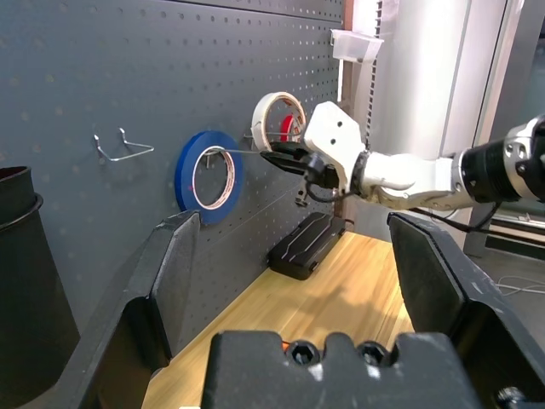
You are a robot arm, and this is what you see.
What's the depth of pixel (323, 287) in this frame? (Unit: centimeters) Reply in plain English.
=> In this image, the depth of pixel (323, 287) is roughly 57.4 cm.
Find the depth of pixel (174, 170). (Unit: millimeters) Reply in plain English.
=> The distance between the lens and pixel (174, 170) is 385 mm.
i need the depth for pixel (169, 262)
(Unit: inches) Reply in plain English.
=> Relative to the camera, pixel (169, 262) sits at a depth of 3.8 in.
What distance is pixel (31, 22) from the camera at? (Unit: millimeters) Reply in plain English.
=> The camera sees pixel (31, 22) at a depth of 245 mm.
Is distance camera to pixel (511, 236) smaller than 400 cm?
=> yes
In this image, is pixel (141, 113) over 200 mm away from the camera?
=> yes
